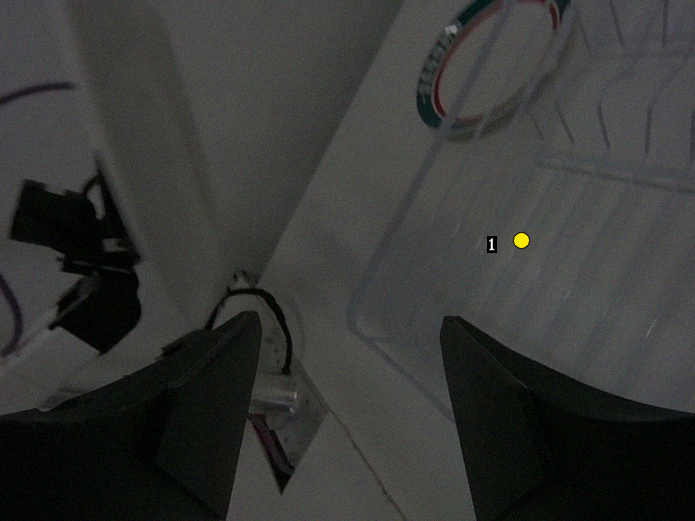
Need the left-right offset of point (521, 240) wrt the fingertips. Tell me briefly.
About 0.158 meters right.
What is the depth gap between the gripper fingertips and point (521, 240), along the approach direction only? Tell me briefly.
Point (521, 240) is 0.192 meters ahead.
